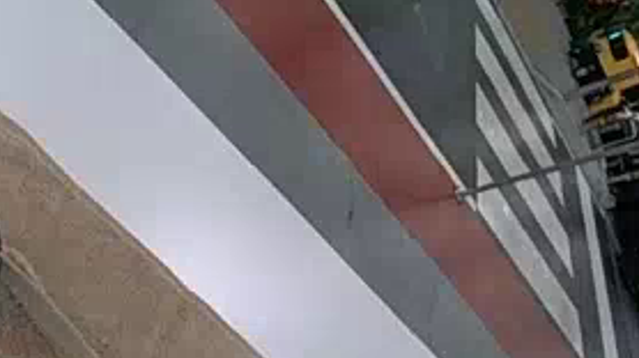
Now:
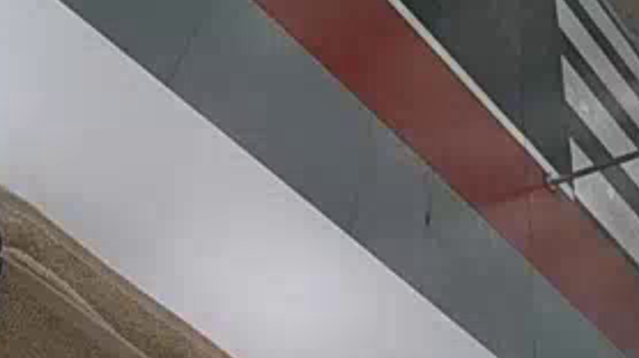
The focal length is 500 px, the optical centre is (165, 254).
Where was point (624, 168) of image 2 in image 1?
[517, 187]
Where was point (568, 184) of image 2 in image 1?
[472, 197]
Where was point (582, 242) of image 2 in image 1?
[480, 250]
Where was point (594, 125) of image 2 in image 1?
[497, 147]
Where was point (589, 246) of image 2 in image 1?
[485, 254]
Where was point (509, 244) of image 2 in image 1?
[419, 246]
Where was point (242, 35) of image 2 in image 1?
[195, 23]
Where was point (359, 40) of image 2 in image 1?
[303, 43]
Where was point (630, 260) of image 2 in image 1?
[516, 269]
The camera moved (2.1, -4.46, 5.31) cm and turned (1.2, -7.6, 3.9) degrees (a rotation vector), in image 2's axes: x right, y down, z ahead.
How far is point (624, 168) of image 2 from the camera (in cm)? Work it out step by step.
Same point in image 1: (517, 187)
Lens distortion: small
With the camera's turn undone = (517, 187) rotated by (-1.2, 7.6, -3.9) degrees = (620, 162)
Shift in y = 162 - 168 = -6 px, too small to triangulate
Estimated depth ≈ 384.0 cm
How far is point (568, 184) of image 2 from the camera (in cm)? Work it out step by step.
Same point in image 1: (472, 197)
Lens distortion: small
With the camera's turn undone = (472, 197) rotated by (-1.2, 7.6, -3.9) degrees = (566, 177)
Shift in y = 177 - 184 = -7 px, too small to triangulate
Estimated depth ≈ 311.9 cm
